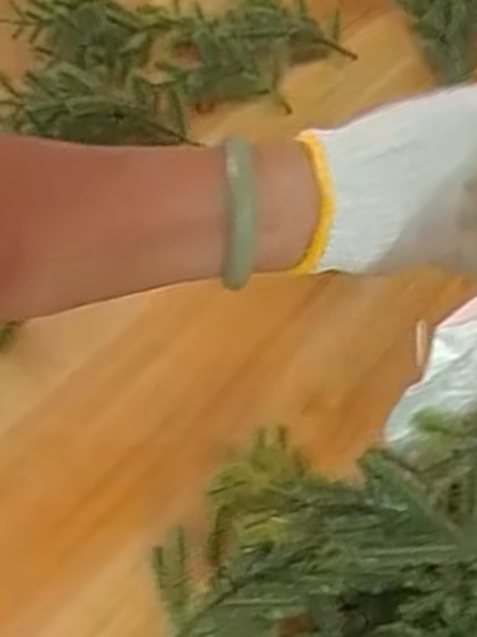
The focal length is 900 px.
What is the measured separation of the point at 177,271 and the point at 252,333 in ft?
0.467

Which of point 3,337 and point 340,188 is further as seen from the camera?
point 3,337

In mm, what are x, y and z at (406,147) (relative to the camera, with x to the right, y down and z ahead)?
(72, -73, 382)

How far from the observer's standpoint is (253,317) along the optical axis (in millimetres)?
534

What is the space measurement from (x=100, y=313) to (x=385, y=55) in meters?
0.341

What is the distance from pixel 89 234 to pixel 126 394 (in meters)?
0.146

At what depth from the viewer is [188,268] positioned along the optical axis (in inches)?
15.45

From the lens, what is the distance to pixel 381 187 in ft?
1.268

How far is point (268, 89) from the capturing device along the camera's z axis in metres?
0.655

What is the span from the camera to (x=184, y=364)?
510 millimetres

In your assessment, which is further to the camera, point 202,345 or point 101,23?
point 101,23

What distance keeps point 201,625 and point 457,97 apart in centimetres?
24.0

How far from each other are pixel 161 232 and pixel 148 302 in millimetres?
150

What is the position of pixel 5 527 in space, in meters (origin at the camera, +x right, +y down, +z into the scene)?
(-0.113, 0.101, 0.438)

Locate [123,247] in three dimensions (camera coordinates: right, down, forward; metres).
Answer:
(-0.048, -0.030, 0.377)

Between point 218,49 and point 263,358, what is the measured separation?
26.0 cm

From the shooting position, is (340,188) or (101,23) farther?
(101,23)

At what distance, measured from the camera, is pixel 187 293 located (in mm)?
538

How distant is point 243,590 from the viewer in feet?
1.109

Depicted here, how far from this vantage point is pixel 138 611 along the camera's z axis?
1.370ft

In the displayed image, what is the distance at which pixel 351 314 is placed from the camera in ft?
1.744

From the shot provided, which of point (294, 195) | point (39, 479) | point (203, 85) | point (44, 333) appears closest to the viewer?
point (294, 195)

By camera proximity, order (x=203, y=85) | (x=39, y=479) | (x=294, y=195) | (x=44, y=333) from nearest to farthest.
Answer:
(x=294, y=195), (x=39, y=479), (x=44, y=333), (x=203, y=85)
